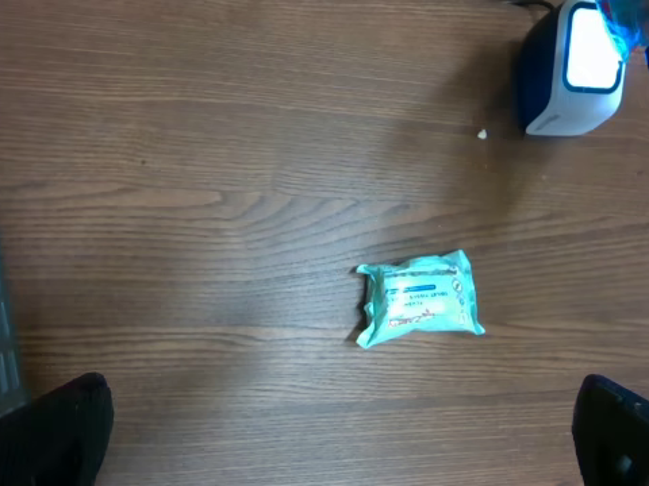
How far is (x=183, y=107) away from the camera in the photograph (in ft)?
1.366

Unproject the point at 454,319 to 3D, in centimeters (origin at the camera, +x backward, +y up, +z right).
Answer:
(-39.5, -6.9, 11.9)

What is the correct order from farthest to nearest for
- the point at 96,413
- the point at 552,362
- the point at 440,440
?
the point at 552,362 → the point at 440,440 → the point at 96,413

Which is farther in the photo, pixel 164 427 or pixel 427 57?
pixel 427 57

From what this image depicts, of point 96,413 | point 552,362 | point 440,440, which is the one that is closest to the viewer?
point 96,413

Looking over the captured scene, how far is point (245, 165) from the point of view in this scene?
1.380 feet

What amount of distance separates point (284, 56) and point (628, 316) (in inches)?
18.72

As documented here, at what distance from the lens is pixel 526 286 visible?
46.4cm

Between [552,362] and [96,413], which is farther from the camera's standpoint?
[552,362]

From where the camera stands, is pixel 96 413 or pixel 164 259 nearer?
pixel 96 413

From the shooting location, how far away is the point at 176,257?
0.395m

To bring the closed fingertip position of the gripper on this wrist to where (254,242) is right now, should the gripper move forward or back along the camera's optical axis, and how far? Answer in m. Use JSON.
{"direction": "forward", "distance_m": 0.317}

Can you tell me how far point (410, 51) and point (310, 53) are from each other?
0.112 metres

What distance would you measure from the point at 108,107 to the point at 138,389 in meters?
0.252

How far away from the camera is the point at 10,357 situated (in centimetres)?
32.9

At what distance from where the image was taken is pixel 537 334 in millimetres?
459

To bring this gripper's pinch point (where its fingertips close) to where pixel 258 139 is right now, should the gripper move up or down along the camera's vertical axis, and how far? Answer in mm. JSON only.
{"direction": "up", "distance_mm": 134}

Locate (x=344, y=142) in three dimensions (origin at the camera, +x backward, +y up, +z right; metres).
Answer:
(-0.445, 0.102, 0.020)

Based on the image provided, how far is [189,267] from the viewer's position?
396 millimetres

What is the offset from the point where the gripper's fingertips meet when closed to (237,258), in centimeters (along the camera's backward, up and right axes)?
(-31.1, 2.0, -8.1)

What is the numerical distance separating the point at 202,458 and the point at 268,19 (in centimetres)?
42.2

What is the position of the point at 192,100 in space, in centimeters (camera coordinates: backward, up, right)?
(-41.9, 13.5, -12.5)

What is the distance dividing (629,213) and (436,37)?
1.014ft

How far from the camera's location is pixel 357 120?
45.2cm

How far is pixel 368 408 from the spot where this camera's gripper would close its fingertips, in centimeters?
34.1

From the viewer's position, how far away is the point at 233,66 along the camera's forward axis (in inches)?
17.03

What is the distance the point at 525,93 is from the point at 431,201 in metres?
0.167
